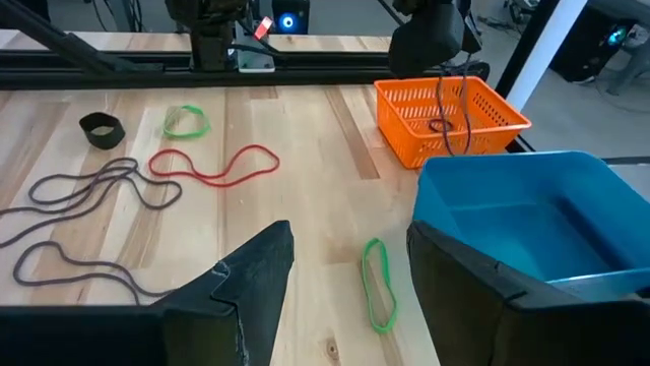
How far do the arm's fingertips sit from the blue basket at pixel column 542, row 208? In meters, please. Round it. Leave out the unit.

0.33

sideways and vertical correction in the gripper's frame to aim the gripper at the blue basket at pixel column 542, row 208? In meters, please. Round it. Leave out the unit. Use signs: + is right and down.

[0.22, 0.09]

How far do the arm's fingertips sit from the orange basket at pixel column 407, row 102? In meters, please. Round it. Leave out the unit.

0.35

